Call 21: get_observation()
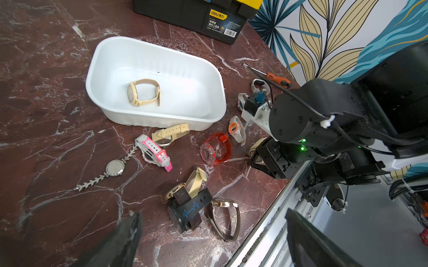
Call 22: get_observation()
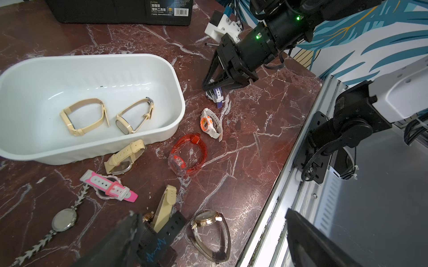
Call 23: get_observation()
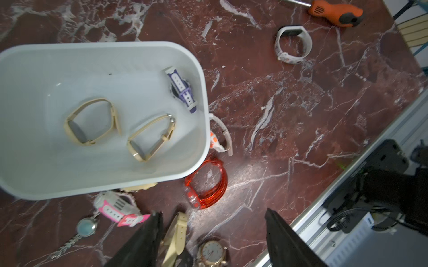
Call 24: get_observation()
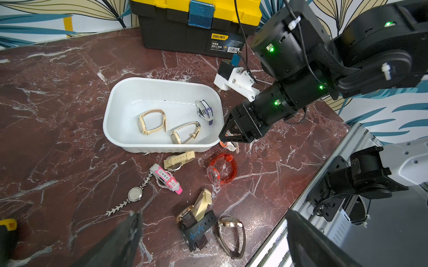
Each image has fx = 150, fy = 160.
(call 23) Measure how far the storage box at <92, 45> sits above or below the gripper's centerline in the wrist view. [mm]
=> Up: 95 mm
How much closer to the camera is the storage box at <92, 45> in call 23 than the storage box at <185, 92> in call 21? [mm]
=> 195 mm
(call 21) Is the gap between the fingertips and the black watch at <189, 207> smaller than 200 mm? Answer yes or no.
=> Yes
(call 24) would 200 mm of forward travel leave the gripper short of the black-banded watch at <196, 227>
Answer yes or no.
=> No
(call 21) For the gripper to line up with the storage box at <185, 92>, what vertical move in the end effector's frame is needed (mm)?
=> Up: 3 mm
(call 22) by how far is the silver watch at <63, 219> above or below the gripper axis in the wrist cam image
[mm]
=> Down: 106 mm
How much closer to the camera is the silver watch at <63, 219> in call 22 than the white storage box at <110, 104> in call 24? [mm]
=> 109 mm
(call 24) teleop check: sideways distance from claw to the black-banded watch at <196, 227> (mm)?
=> Left: 29 mm
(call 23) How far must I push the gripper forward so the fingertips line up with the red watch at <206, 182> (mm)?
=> Around 134 mm
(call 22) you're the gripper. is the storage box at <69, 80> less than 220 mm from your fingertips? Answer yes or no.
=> No
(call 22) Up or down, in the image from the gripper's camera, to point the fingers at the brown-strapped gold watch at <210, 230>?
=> Down
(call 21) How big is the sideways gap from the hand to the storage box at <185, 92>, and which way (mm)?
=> Left: 70 mm
